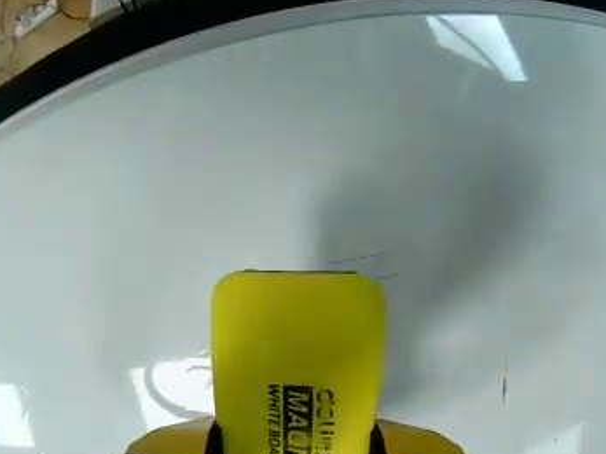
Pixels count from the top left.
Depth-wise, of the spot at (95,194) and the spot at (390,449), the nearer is the spot at (390,449).
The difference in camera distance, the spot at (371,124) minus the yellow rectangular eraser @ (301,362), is 0.099 m.
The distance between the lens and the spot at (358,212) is 0.186 m.
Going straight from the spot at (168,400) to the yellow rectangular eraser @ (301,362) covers 0.134 m.
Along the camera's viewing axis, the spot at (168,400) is 0.181 m out.
